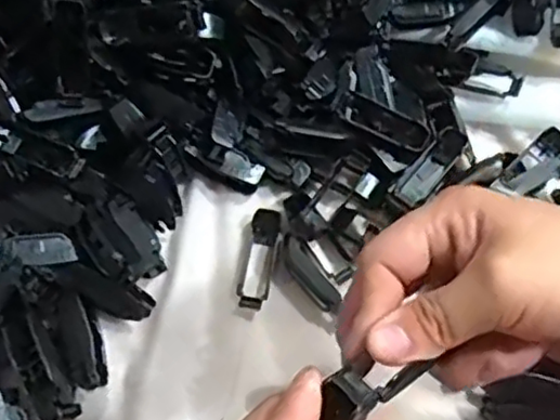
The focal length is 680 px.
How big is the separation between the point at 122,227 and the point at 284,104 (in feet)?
0.377

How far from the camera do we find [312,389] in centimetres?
22.5

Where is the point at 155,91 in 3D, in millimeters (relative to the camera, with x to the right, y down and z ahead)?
(-68, -64, 372)

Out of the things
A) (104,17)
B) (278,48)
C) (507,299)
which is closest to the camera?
(507,299)

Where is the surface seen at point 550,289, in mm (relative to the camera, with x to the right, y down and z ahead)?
(88, 26, 219)

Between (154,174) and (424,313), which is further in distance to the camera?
(154,174)

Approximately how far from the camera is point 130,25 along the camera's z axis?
13.81 inches

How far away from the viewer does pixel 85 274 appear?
0.364m

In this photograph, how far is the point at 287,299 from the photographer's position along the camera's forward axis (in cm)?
37.4

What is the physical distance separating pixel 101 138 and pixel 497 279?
9.19 inches

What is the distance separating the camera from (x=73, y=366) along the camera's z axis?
0.352m

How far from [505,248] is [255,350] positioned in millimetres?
176

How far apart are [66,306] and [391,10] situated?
0.244m

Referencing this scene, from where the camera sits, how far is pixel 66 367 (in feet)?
1.147

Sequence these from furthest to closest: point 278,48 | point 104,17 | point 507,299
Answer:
point 278,48
point 104,17
point 507,299

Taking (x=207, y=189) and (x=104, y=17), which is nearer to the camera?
(x=104, y=17)

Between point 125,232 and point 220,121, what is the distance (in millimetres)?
79

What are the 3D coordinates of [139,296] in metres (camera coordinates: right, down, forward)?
(-0.076, 0.046, 0.371)

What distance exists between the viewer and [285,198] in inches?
15.55

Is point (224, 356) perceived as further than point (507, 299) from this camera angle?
Yes

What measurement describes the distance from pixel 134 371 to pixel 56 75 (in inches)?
6.38

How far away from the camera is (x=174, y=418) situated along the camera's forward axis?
1.161ft

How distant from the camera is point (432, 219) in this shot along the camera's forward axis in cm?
24.9
